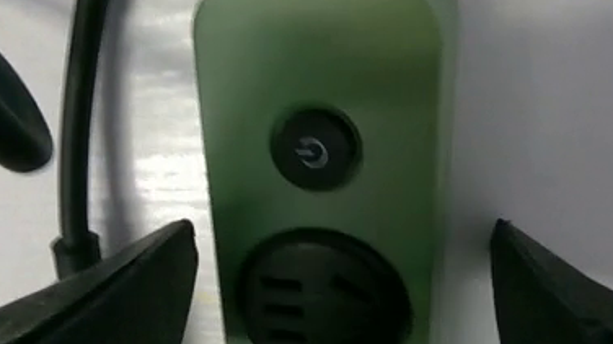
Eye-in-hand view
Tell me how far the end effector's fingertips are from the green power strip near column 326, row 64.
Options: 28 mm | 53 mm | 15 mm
53 mm
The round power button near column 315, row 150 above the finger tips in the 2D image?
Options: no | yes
yes
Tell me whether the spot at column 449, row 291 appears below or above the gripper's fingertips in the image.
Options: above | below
below
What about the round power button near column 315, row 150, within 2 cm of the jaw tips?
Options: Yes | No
No
